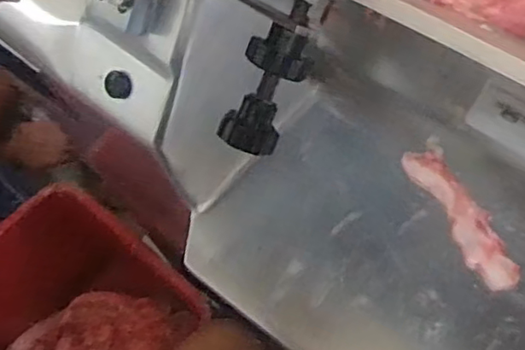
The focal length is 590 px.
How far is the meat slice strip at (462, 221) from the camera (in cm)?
46.5
